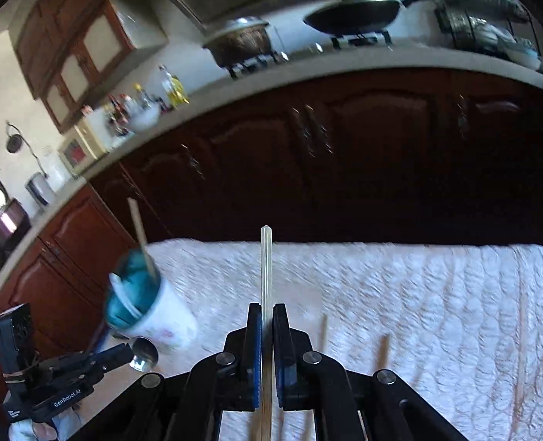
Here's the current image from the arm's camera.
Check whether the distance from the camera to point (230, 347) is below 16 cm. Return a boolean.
true
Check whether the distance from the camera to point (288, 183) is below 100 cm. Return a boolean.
true
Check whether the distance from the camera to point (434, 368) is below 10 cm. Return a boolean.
false
